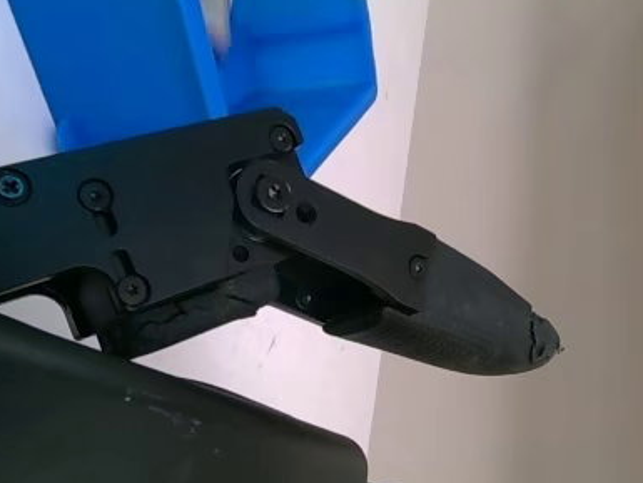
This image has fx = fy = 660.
From the camera's viewpoint, is the point at (391,366) closer in than the point at (47,84)?

Nope

From the camera's viewpoint, is the point at (336,223) closer in than the point at (111,52)?

Yep

what depth is the point at (206,261) at
Measure in m.

0.08 m

Report the depth value at the point at (152,271). Measure in m.

0.08 m

Work out how far the point at (149,294) is from the camera's viewpoint. Measure in m.

0.08 m

